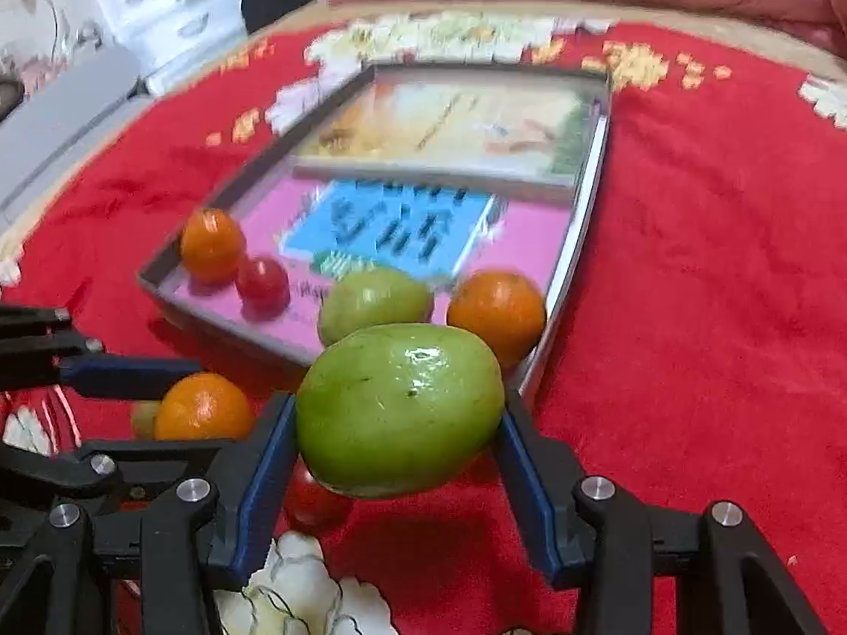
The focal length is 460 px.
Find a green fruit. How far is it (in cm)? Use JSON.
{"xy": [395, 407], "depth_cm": 9.2}
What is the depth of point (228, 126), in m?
0.42
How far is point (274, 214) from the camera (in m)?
0.30
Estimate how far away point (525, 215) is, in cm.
25.0
